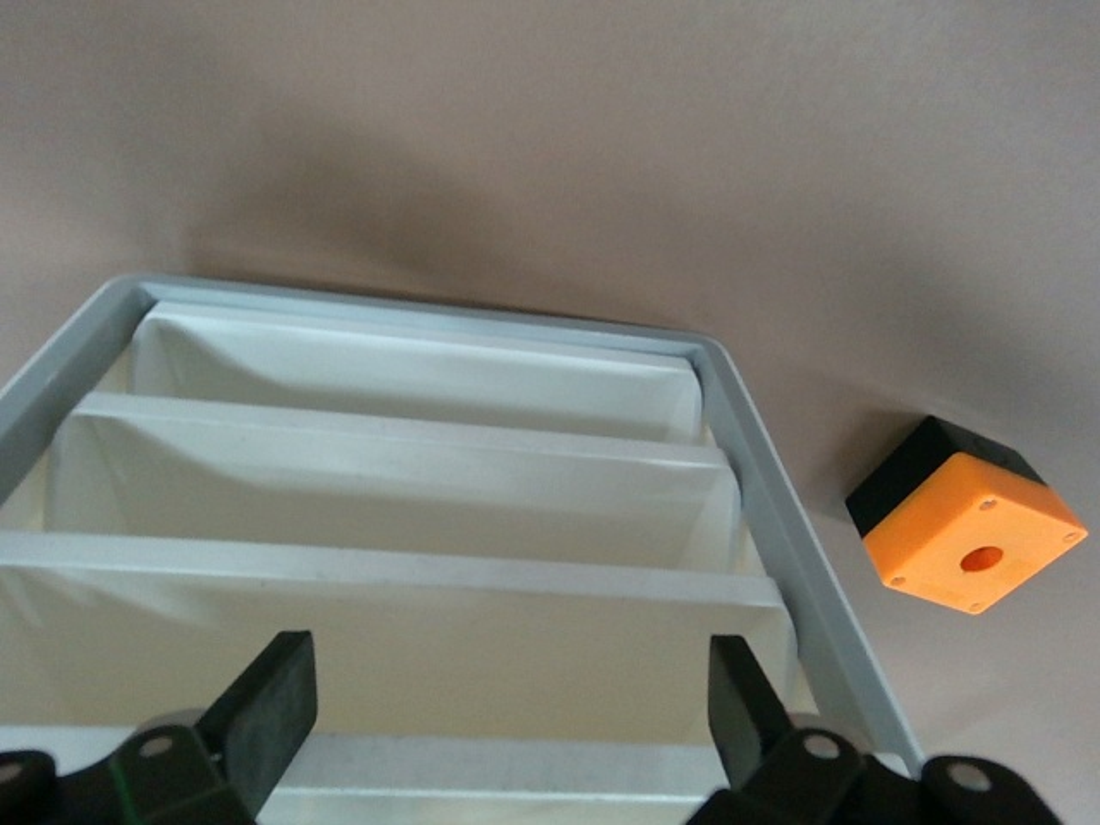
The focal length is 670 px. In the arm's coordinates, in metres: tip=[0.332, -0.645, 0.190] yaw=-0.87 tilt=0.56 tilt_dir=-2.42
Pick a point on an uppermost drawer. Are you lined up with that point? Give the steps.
Uppermost drawer: at (518, 765)
Where the gripper would land: (526, 299)
Error right in the picture: about 0.001 m
Error up in the picture: about -0.014 m
Picture right, in the arm's axes = (cos(yaw), sin(yaw)) = (cos(-0.87), sin(-0.87)) = (0.645, -0.764)
Picture up, in the arm's axes = (-sin(yaw), cos(yaw)) = (0.764, 0.645)
Move = error right * picture right + error up * picture up = 0.001 * (0.645, -0.764) + (-0.014) * (0.764, 0.645) = (-0.010, -0.010) m
New position = tip + move = (0.332, -0.645) + (-0.010, -0.010) = (0.322, -0.655) m
Distance to move = sqrt((-0.010)^2 + (-0.010)^2) = 0.014 m
Lined up (within 0.02 m)? 0.014 < 0.02, so yes
